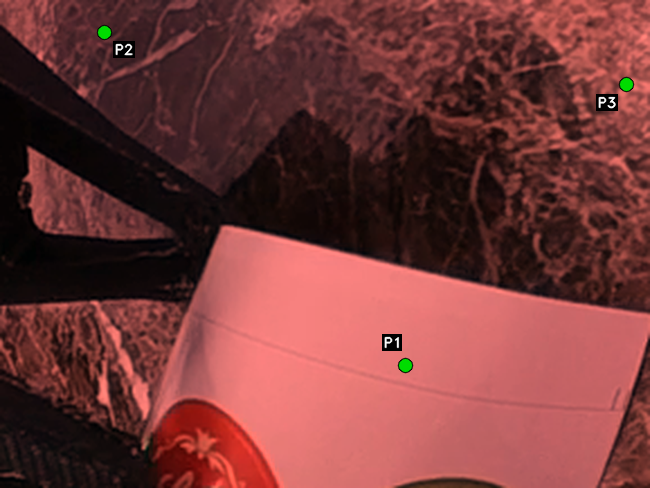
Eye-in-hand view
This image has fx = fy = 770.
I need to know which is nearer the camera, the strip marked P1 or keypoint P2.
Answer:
The strip marked P1.
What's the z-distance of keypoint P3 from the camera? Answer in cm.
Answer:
About 10.1 cm.
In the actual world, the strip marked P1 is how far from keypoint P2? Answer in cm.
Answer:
About 16.5 cm.
